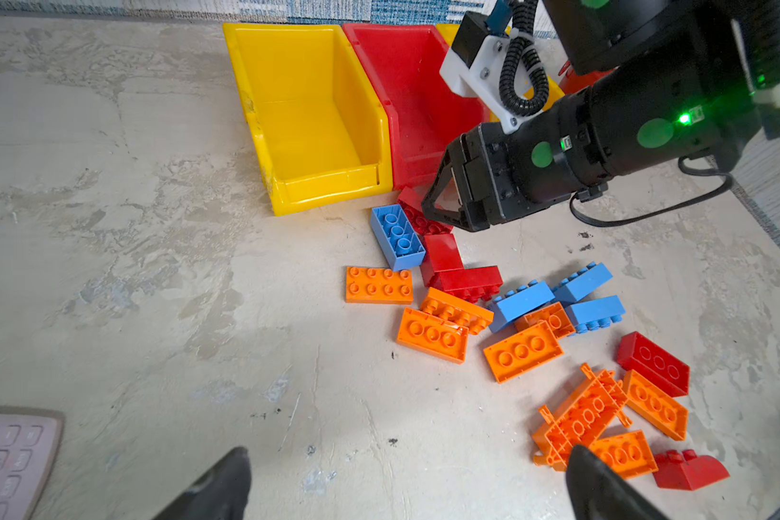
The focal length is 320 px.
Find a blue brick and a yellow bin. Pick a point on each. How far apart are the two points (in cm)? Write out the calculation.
Blue brick: pixel (398, 239), depth ≈ 31.8 cm
Yellow bin: pixel (316, 116), depth ≈ 39.0 cm
Difference in the image plane ≈ 17.9 cm
Depth difference = 39.0 − 31.8 = 7.2 cm
Distance = √(difference in the image plane² + depth difference²) = √(17.9² + 7.2²) = 19.3 cm
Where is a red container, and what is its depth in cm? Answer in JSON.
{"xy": [401, 52], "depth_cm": 40.1}
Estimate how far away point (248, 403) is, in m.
0.249
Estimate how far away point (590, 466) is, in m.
0.086
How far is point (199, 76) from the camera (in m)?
0.382
